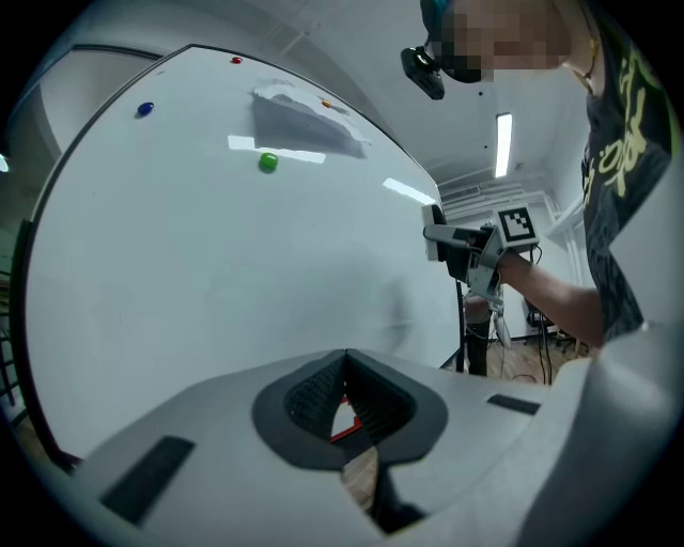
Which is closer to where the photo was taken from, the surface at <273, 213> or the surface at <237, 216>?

The surface at <237, 216>

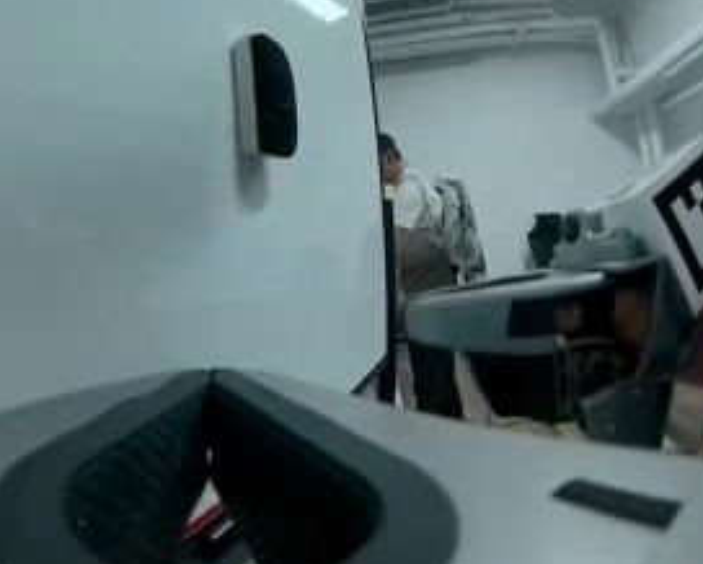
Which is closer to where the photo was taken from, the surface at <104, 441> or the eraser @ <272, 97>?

The surface at <104, 441>

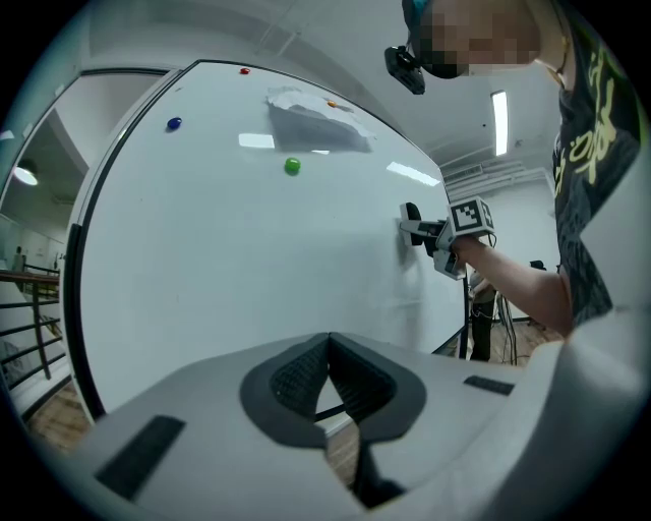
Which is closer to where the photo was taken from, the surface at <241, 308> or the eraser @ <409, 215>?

The surface at <241, 308>

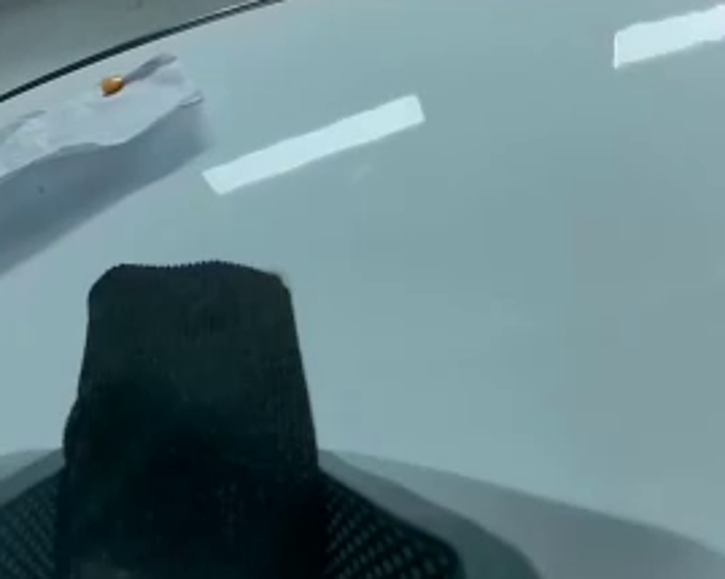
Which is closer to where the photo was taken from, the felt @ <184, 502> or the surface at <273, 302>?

The felt @ <184, 502>

